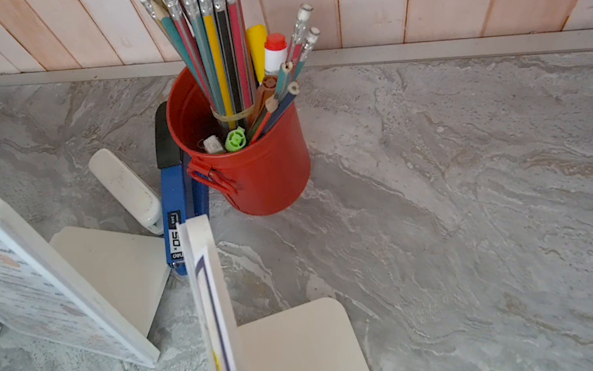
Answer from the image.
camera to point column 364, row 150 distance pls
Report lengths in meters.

I'd estimate 0.371 meters.

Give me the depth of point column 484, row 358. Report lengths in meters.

0.295 meters or so.

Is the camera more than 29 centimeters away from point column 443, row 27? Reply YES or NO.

YES.

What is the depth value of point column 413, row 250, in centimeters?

About 33.1 centimeters.

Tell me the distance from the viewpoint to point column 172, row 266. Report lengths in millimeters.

About 333 millimeters from the camera.

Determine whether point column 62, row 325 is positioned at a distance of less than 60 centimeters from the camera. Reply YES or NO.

YES.

